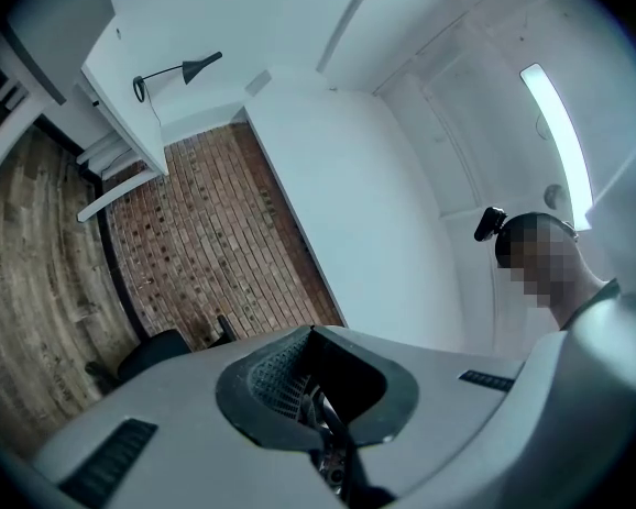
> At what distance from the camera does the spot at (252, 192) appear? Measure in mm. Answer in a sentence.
From where the picture was taken, the spot at (252, 192) is about 1021 millimetres away.
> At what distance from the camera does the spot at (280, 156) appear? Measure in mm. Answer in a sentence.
From where the picture was taken, the spot at (280, 156) is about 966 millimetres away.
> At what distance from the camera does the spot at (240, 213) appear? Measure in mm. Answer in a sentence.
From where the picture was taken, the spot at (240, 213) is about 990 millimetres away.
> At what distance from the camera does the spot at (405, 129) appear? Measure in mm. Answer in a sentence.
From where the picture was taken, the spot at (405, 129) is about 1400 millimetres away.
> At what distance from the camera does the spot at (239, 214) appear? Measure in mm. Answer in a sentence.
From where the picture was taken, the spot at (239, 214) is about 986 millimetres away.
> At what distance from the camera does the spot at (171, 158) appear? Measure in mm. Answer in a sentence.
From where the picture was taken, the spot at (171, 158) is about 795 millimetres away.
